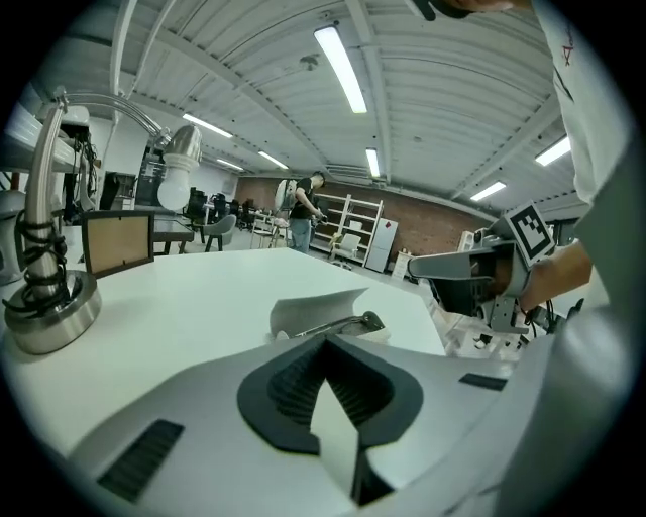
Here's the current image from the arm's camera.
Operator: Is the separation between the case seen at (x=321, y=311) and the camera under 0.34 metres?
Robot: Yes
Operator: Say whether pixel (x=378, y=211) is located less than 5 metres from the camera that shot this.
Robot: Yes
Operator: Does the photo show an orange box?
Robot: No
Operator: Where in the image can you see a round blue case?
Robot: No round blue case visible
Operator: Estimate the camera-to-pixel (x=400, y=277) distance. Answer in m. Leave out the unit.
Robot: 4.10
